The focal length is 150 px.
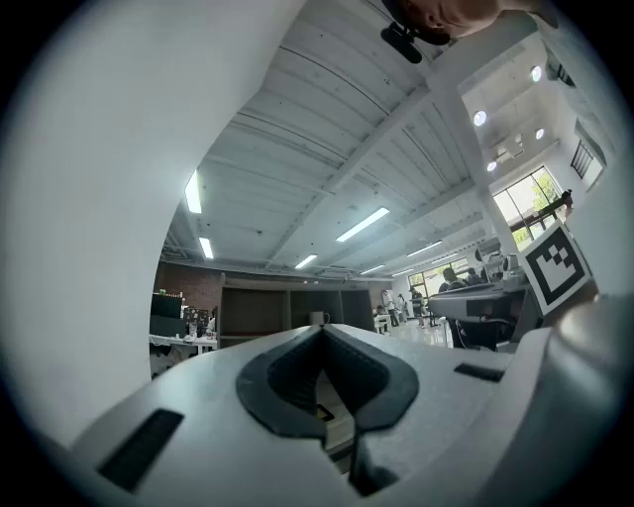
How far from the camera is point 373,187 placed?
2.300 m

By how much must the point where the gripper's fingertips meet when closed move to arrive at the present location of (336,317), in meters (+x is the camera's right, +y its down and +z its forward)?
(0.085, 0.328, 0.728)

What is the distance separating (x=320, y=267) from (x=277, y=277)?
1.488 meters

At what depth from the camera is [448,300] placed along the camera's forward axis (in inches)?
5.37

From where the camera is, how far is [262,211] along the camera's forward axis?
2.600m

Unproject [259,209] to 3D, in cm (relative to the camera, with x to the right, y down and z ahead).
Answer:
(-111.2, -79.1, 253.6)

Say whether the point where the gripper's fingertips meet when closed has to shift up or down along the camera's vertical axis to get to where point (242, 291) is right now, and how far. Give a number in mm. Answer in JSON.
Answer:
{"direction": "down", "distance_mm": 140}

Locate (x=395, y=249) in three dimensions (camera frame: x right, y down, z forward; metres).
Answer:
(2.515, -0.131, 4.682)

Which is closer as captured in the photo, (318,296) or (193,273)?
(318,296)

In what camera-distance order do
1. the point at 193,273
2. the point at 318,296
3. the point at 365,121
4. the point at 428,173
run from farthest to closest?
1. the point at 193,273
2. the point at 428,173
3. the point at 365,121
4. the point at 318,296

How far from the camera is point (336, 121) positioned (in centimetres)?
131.0

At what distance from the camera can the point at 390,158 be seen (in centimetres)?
179.0

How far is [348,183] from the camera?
219.1 cm

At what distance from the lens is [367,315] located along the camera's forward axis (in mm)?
934

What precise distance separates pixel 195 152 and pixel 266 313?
2.474ft

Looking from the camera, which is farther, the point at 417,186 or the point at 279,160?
the point at 417,186

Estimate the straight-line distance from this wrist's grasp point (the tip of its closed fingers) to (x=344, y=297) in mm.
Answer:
820

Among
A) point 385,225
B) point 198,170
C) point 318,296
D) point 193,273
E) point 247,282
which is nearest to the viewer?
point 247,282

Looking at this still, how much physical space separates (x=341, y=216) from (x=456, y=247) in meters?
4.545

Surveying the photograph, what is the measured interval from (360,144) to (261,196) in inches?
65.60

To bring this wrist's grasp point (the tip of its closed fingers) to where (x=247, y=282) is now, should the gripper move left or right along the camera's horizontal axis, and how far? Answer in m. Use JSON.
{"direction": "left", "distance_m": 0.345}

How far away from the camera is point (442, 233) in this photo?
3841 millimetres

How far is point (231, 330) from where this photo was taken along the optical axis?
0.608 meters

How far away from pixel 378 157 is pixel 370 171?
24.9cm

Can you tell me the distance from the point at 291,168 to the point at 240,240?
237.1cm

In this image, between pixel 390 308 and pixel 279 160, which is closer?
pixel 279 160

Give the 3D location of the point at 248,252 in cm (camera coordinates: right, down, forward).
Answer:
(-207.5, -2.7, 403.9)
